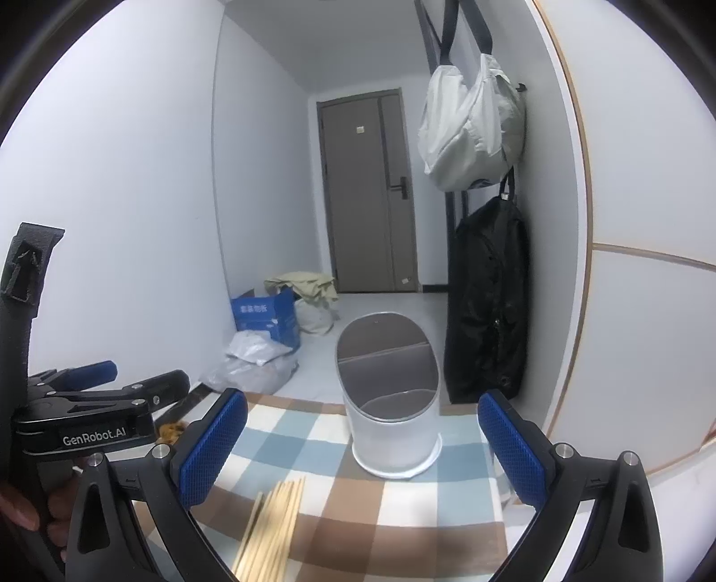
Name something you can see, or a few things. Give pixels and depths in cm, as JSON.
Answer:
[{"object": "utensil holder", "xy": [394, 430], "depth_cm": 25.9}, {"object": "chopsticks", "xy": [273, 524], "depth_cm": 22.6}, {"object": "blue box", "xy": [266, 314], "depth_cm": 140.1}]

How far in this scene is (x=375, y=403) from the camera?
10.93 inches

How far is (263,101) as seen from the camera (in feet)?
5.002

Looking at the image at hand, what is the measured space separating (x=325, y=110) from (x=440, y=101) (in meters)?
2.439

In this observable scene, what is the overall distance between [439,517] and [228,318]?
1.449 meters

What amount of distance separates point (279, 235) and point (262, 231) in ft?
0.732

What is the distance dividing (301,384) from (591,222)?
4.193 ft

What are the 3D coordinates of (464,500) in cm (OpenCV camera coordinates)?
(11.2, 21.3, 24.1)

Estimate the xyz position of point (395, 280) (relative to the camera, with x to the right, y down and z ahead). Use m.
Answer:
(0.301, -0.287, 2.677)

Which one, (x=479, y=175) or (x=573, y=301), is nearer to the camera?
(x=573, y=301)

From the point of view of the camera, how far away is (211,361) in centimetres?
125.3

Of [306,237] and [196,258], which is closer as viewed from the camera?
[196,258]

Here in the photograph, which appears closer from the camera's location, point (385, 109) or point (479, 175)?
point (479, 175)

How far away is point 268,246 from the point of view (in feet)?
5.878

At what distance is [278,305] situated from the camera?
4.667ft

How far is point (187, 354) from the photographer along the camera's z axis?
1.095 m

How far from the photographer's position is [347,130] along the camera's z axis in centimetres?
227.2

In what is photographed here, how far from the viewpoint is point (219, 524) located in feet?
0.702
